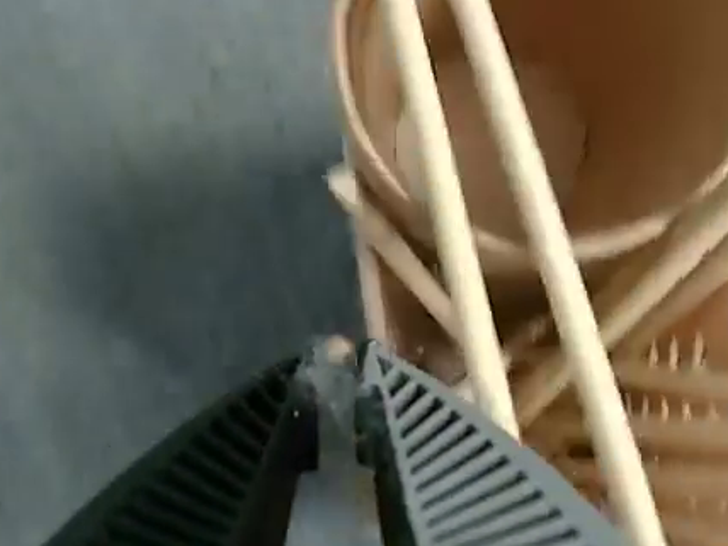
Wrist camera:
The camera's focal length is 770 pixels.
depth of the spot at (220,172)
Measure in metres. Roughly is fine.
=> 0.32 m
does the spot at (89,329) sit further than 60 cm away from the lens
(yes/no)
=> no
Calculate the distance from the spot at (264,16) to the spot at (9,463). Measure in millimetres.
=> 213 mm
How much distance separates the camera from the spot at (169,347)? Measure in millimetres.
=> 310 mm
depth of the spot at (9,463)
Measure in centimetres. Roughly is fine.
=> 31 cm
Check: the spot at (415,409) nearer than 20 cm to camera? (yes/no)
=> yes
